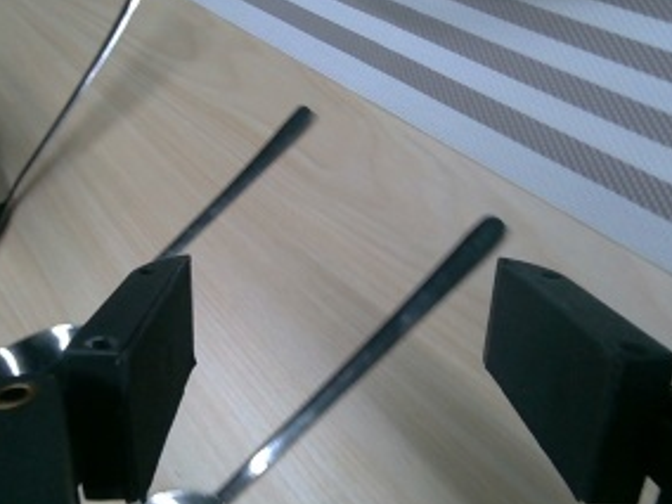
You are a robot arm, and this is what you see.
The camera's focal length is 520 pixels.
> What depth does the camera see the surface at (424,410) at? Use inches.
6.5 in.
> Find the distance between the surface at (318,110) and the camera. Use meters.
0.228 m.
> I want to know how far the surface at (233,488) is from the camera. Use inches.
6.7 in.
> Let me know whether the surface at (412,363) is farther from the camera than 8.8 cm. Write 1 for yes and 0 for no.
1
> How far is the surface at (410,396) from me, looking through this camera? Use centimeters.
16.8 cm.
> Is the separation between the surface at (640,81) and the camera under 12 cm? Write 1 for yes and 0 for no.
0
